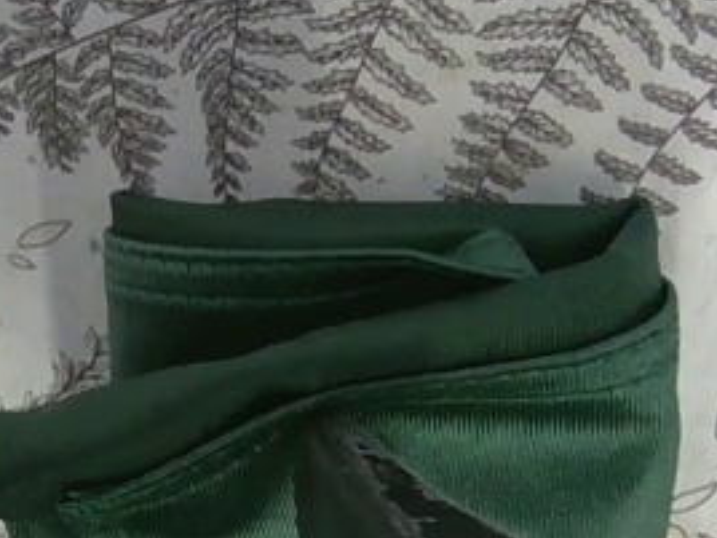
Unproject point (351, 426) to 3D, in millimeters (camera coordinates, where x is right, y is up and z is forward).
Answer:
(-1, -19, 140)

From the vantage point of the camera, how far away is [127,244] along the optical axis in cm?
16.2

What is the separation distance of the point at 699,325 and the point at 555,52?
42mm

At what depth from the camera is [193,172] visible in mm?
167

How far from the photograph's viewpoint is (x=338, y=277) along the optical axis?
159mm

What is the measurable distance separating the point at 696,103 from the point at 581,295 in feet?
0.09

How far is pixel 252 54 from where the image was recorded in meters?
0.16

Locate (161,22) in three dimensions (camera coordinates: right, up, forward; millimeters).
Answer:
(-28, 34, 160)

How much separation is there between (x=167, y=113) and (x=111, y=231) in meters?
0.02

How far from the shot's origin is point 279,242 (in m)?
0.16

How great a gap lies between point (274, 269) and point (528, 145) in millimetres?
37

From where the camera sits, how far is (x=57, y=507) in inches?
6.28

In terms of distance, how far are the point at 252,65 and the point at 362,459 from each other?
0.204ft

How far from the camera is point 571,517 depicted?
6.42 inches

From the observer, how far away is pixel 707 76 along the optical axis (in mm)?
156

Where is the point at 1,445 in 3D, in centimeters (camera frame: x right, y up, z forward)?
(-5.1, -2.5, 16.0)

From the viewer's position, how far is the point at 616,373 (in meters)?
0.16
